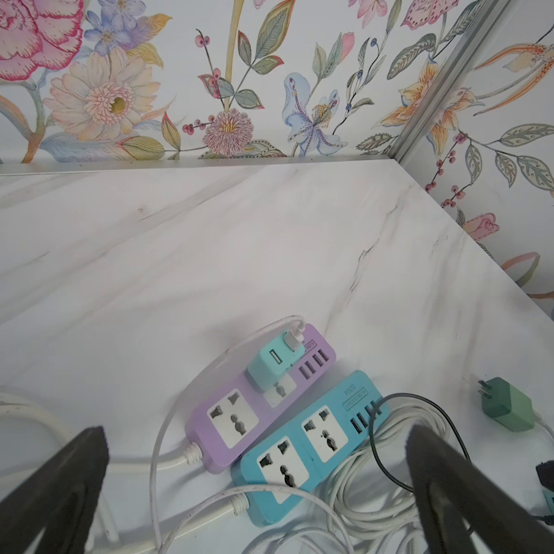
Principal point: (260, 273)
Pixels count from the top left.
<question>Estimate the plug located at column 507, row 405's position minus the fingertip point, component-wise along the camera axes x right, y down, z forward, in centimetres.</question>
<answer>(28.7, 9.6, 26.3)</answer>
